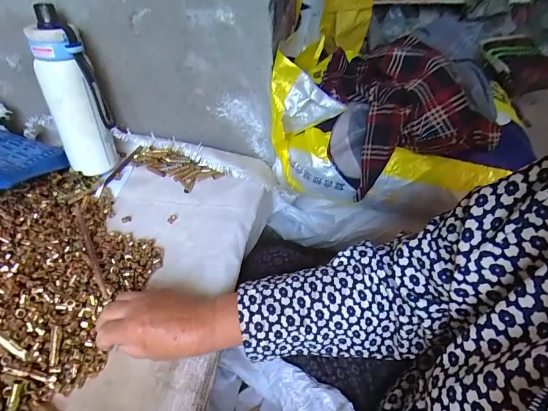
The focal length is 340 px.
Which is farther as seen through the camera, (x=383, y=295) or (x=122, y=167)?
(x=122, y=167)

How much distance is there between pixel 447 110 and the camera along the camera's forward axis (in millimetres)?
488

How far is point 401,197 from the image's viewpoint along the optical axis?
0.562m

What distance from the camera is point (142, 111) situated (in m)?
0.563

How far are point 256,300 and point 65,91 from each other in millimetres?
387

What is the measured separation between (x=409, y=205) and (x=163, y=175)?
411 mm

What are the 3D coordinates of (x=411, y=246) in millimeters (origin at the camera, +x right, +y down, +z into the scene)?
(130, 39, 325)

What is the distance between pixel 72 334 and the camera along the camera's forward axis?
37.7 cm

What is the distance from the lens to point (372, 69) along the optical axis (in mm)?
574

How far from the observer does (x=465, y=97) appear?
484 millimetres

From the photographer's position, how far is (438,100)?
48.9 centimetres

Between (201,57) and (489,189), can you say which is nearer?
(489,189)

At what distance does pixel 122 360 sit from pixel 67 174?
321 mm

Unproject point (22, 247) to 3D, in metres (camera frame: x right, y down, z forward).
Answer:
(-0.299, 0.050, 0.408)

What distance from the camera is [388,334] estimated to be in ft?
1.199

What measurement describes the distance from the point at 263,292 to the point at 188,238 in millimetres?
166

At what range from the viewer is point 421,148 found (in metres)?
0.516

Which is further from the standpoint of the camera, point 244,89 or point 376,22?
point 376,22

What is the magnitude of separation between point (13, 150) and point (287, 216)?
45.7 cm

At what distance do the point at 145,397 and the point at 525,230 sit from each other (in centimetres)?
37.0

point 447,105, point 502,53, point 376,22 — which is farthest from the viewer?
point 376,22

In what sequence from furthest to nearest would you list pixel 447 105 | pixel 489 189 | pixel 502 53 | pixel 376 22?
pixel 376 22, pixel 502 53, pixel 447 105, pixel 489 189

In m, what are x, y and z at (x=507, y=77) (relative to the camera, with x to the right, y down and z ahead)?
(0.976, -0.535, 1.437)
